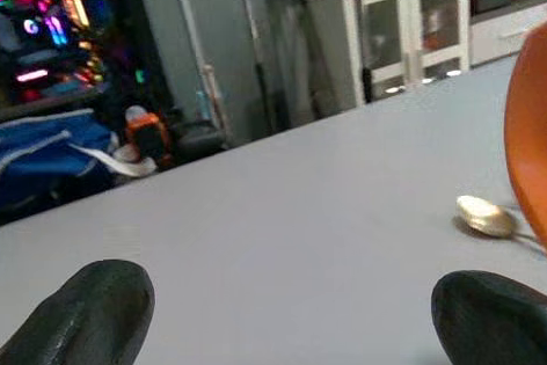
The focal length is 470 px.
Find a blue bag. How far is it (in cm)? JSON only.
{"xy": [33, 167], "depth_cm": 81.3}
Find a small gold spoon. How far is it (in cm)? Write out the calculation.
Location: (483, 214)
Endpoints: (456, 205), (514, 231)
Span in pixels = √((514 − 456)² + (231 − 205)²) = 64 px
True span ≈ 5.5 cm
Distance = focal length × true span ÷ span in pixels = 470 × 5.5 ÷ 64 = 40.4 cm
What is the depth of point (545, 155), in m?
0.252
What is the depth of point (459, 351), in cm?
9.5
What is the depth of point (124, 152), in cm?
92.1
